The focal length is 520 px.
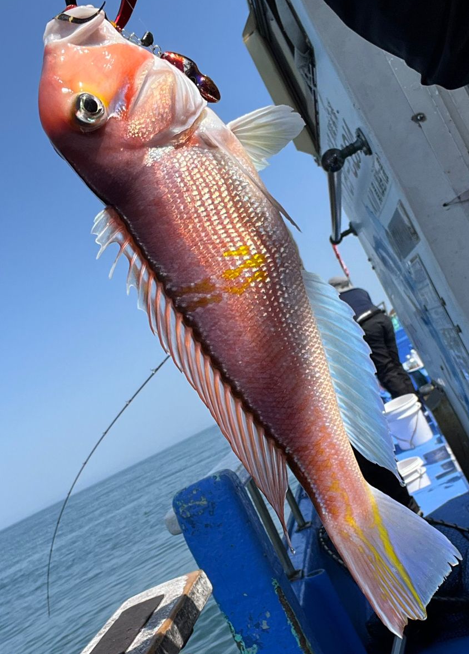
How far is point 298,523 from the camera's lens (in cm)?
433

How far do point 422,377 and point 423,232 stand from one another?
7613mm

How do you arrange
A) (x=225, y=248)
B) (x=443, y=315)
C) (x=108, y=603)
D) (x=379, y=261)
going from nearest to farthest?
(x=225, y=248) → (x=443, y=315) → (x=379, y=261) → (x=108, y=603)

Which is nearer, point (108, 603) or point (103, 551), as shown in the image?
point (108, 603)

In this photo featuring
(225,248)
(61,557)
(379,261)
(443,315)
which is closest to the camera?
(225,248)

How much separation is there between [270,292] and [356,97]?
1770 mm

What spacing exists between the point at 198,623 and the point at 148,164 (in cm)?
1043

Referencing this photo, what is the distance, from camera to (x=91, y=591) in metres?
18.4

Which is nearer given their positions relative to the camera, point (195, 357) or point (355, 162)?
point (195, 357)

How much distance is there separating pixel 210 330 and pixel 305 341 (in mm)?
203

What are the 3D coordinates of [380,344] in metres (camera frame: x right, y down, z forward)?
(1.69, 0.20, 6.05)

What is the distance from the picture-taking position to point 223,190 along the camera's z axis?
3.51 feet

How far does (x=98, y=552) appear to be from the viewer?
29159mm

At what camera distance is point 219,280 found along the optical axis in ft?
3.40

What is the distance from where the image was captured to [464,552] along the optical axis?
11.5 feet

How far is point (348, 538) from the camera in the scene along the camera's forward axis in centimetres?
107

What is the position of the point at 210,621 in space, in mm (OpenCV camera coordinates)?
(-428, 5318, 9436)

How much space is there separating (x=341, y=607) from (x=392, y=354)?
390cm

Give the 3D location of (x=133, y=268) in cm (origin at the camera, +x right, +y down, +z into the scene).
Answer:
(-21, -12, 107)

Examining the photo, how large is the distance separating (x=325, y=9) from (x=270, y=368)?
2.22 metres

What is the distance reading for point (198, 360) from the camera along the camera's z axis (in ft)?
3.53

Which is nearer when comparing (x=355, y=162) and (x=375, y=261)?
(x=355, y=162)

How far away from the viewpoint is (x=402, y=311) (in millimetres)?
5355
